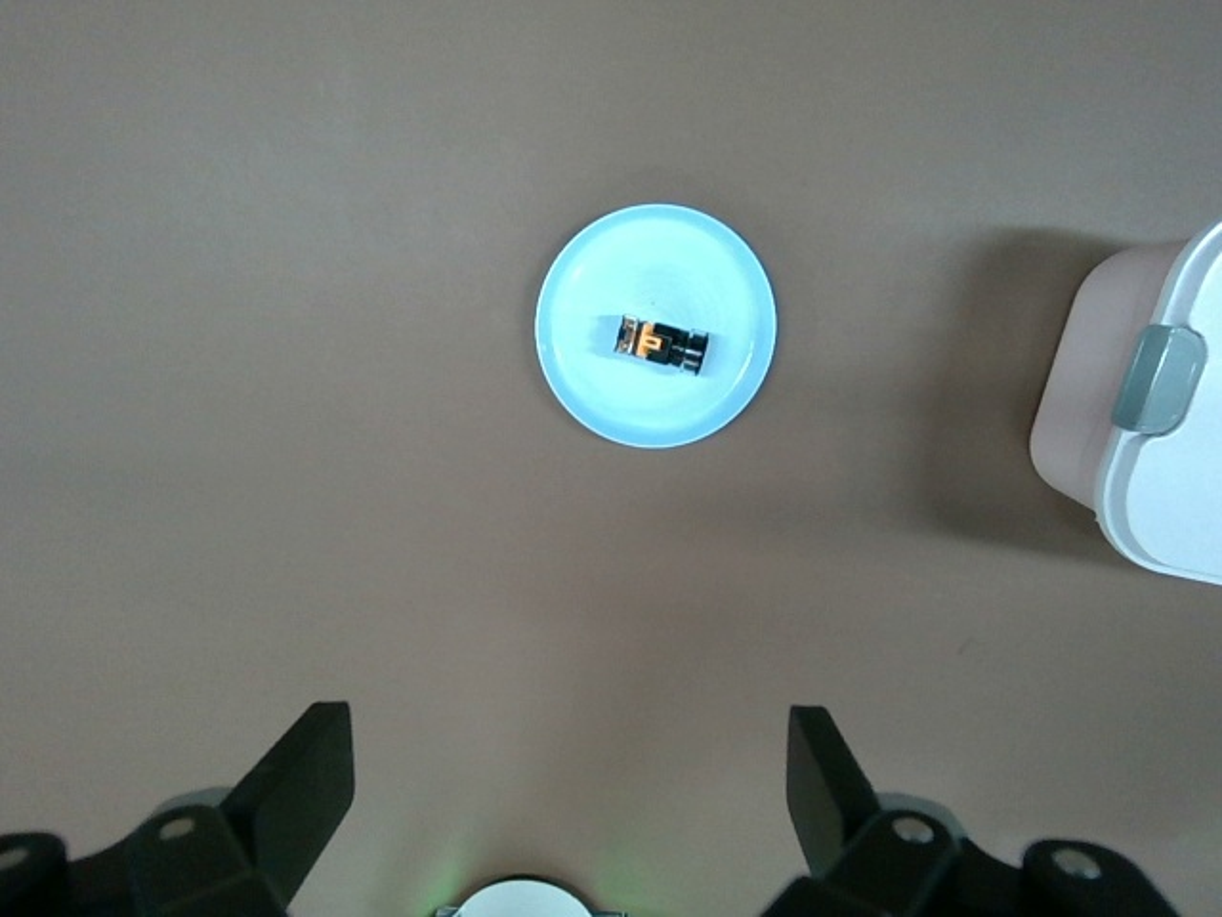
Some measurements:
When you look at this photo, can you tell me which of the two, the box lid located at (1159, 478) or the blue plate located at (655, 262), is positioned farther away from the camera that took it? blue plate
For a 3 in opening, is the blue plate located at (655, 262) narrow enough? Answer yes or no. No
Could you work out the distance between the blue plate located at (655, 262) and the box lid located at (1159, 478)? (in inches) 14.5
